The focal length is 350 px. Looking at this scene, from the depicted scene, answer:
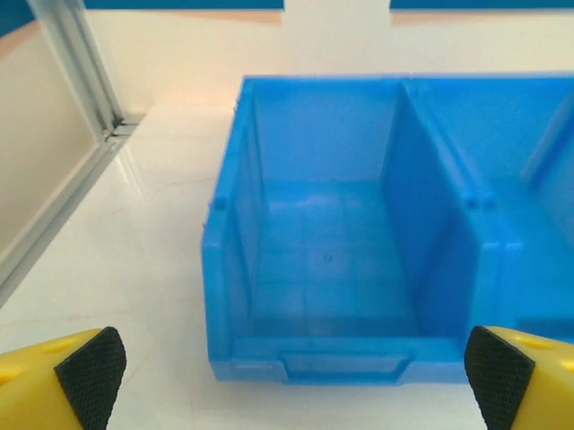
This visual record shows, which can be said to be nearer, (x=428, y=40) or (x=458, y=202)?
(x=458, y=202)

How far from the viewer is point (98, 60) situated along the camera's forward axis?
18.85 inches

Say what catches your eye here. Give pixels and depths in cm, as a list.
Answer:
- blue tray [305,358]: 19.4 cm

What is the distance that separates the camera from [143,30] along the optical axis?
1.483 feet

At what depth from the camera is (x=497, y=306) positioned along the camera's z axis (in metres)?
0.181

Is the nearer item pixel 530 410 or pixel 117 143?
pixel 530 410

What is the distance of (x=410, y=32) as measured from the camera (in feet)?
1.408

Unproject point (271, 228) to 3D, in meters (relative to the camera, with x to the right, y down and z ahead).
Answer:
(-0.015, 0.014, 0.334)

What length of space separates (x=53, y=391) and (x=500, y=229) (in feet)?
0.642

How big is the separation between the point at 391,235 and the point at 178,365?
208 mm

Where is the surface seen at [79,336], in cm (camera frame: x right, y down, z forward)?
(-5.1, 3.0, 8.5)

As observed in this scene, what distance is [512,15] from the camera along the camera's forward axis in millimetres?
408

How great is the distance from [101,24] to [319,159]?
0.342m

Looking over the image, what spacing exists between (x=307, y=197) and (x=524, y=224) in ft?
0.683

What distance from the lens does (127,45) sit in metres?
0.466

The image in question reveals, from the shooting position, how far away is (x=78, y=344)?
8.0cm

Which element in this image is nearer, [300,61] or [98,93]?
[300,61]

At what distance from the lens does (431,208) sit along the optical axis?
0.799ft
